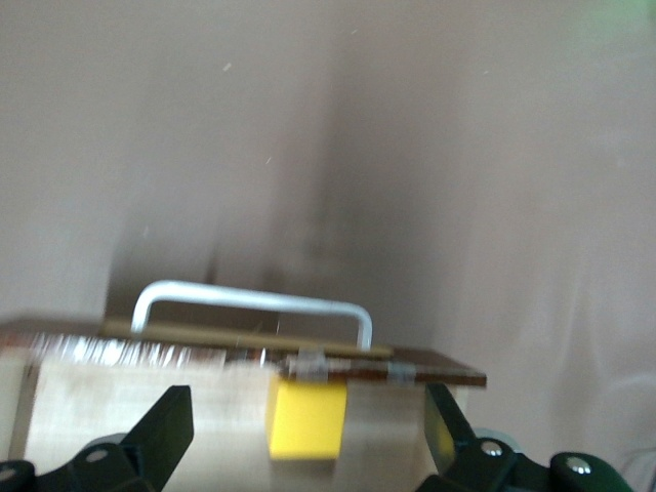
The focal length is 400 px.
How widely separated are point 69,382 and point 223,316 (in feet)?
0.515

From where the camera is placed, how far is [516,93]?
1.628 feet

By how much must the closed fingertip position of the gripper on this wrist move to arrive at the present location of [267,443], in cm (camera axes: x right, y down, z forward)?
(-4.1, 9.2, 15.2)

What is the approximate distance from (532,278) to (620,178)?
19.4 cm

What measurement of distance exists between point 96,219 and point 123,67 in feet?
0.504

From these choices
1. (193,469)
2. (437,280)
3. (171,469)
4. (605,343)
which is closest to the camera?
(171,469)

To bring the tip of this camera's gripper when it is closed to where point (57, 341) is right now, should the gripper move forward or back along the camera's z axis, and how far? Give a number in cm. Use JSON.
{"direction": "forward", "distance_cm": 6.1}

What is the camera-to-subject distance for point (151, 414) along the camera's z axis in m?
0.128

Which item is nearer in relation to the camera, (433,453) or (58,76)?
(433,453)

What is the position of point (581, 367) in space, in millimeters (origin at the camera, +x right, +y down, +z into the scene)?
(338, 158, 532)

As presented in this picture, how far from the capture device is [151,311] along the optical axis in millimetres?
402

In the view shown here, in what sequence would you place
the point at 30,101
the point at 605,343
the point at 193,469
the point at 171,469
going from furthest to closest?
1. the point at 605,343
2. the point at 30,101
3. the point at 193,469
4. the point at 171,469

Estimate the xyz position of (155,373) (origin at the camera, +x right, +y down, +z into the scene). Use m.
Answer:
(-0.133, 0.093, 0.298)

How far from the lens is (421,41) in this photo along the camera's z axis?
46.4 centimetres

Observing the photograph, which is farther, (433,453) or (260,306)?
(260,306)

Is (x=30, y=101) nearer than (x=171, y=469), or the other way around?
(x=171, y=469)

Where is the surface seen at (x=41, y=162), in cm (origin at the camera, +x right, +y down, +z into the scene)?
(-27.7, -8.4, 37.6)

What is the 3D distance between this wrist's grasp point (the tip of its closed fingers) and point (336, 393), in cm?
13.3

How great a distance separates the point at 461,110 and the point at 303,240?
250 mm

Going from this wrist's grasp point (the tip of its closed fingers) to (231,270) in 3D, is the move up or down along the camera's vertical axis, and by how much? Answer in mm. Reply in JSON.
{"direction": "up", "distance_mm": 42}

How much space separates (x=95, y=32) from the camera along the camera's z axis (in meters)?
0.383

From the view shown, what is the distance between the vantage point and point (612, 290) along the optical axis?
0.542m

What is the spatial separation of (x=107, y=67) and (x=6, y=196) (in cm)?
15.6

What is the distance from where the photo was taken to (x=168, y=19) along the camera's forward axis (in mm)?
398

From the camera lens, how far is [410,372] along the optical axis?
11.10 inches

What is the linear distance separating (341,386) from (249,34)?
36.5 centimetres

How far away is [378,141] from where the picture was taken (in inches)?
17.91
